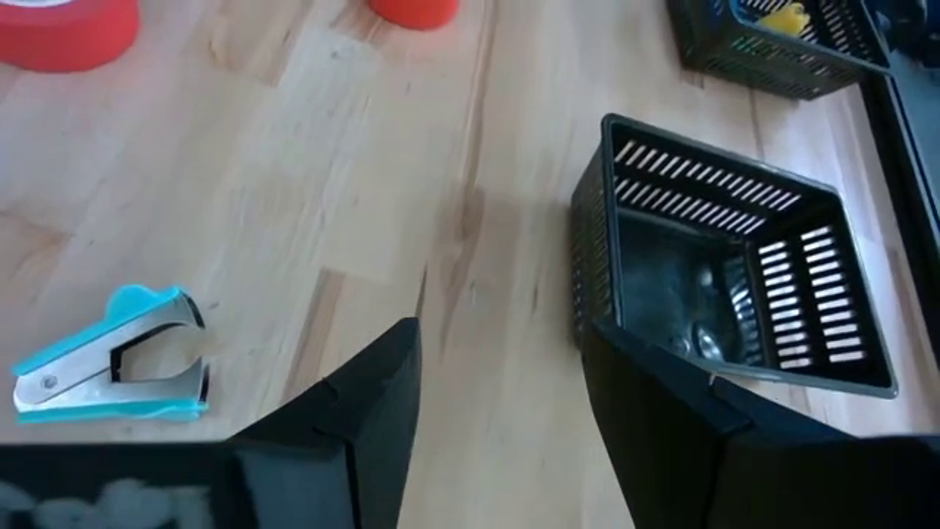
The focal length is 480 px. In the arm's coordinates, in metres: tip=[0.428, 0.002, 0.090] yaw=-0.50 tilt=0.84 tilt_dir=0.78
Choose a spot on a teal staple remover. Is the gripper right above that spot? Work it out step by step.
Teal staple remover: pixel (82, 369)
Spot straight below the gripper: (419, 404)
Gap right in the picture ≈ -0.113 m
Gap up in the picture ≈ 0.003 m
Picture right, in the arm's axes = (cos(yaw), sin(yaw)) = (cos(-0.50), sin(-0.50)) = (0.878, -0.479)
Picture up, in the arm's axes = (-sin(yaw), cos(yaw)) = (0.479, 0.878)
Move = gap right × picture right + gap up × picture up = -0.113 × (0.878, -0.479) + 0.003 × (0.479, 0.878) = (-0.098, 0.057) m
Target = tip + move = (0.428, 0.002) + (-0.098, 0.057) = (0.330, 0.059) m
Distance to move = √((-0.098)² + 0.057²) = 0.113 m
Lined up (within 0.02 m)? 0.113 ≥ 0.02, so no
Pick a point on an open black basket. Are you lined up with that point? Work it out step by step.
Open black basket: pixel (736, 279)
Spot straight below the gripper: (419, 404)
Gap right in the picture ≈ 0.188 m
Gap up in the picture ≈ 0.081 m
Picture right, in the arm's axes = (cos(yaw), sin(yaw)) = (cos(-0.50), sin(-0.50)) = (0.878, -0.479)
Picture up, in the arm's axes = (-sin(yaw), cos(yaw)) = (0.479, 0.878)
Move = gap right × picture right + gap up × picture up = 0.188 × (0.878, -0.479) + 0.081 × (0.479, 0.878) = (0.204, -0.019) m
Target = tip + move = (0.428, 0.002) + (0.204, -0.019) = (0.632, -0.017) m
Distance to move = √(0.204² + (-0.019)²) = 0.205 m
Lined up (within 0.02 m)? 0.205 ≥ 0.02, so no
